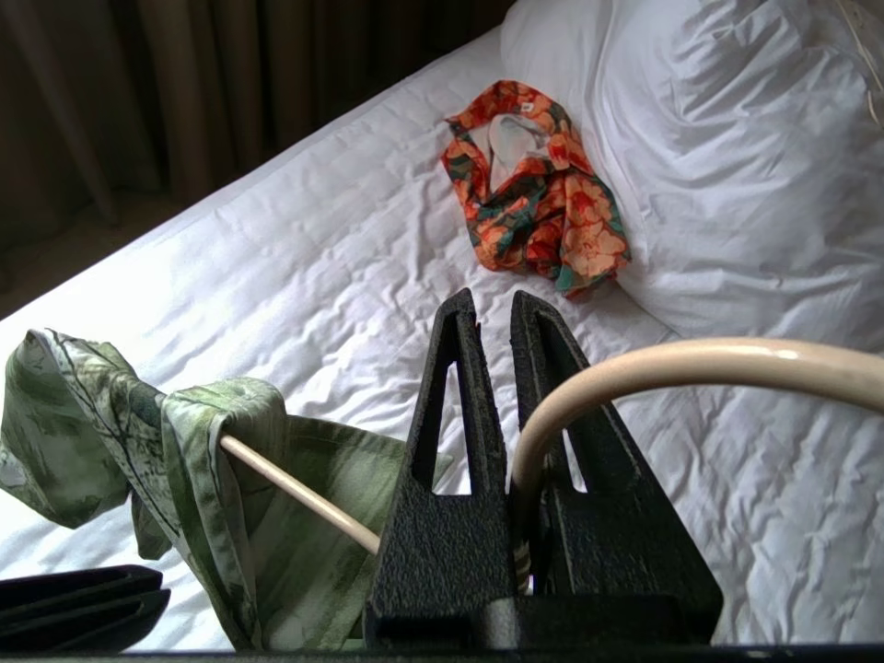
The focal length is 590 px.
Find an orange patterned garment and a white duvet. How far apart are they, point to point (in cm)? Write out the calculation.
Orange patterned garment: pixel (545, 228), depth ~ 92.3 cm
White duvet: pixel (284, 286), depth ~ 87.9 cm
Offset in the image plane ~ 40.6 cm
Depth offset = 92.3 - 87.9 = 4.4 cm
Total distance = sqrt(offset in the image plane**2 + depth offset**2) = sqrt(40.6**2 + 4.4**2) = 40.8 cm
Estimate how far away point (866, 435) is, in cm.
92.0
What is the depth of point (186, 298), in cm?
83.6
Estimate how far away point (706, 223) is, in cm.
87.0
